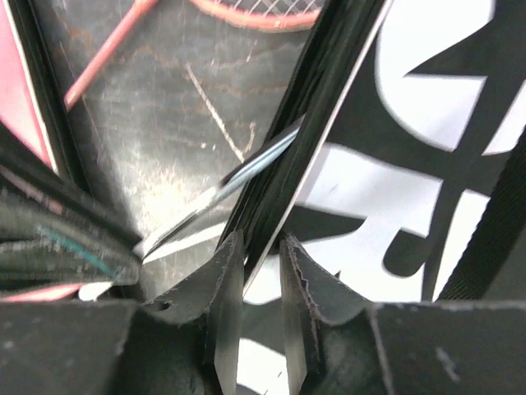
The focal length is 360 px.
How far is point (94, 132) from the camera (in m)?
0.241
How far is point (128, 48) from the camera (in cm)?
22.5
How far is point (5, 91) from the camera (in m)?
0.226
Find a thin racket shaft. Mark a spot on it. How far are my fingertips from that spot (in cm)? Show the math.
Where the fingertips would meet: pixel (261, 238), depth ≈ 15.0 cm
Thin racket shaft: pixel (263, 158), depth ≈ 13.4 cm
Ahead = object depth - fingertip depth = 13.4 - 15.0 = -1.6 cm
Right of the fingertips ≈ 0.1 cm
Down from the fingertips ≈ -3.2 cm
Total distance = sqrt(ahead^2 + right^2 + down^2) = sqrt((-1.6)^2 + 0.1^2 + (-3.2)^2) = 3.6 cm
